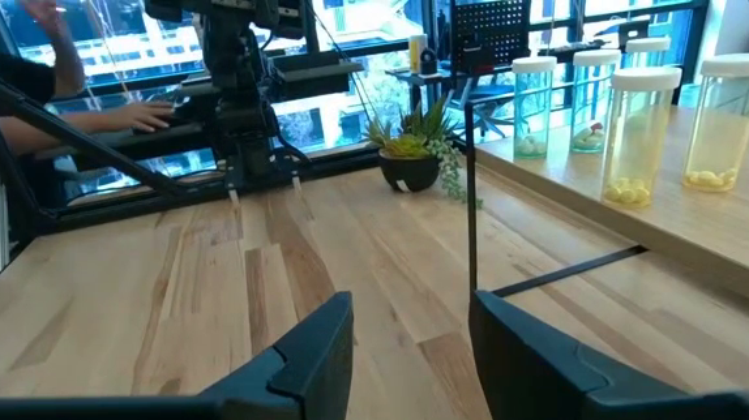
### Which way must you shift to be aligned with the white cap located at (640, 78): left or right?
right

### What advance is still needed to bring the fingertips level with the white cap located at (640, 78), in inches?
approximately 3.8 in

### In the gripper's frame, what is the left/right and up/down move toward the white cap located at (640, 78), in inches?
right by 4.0 in; up by 2.2 in

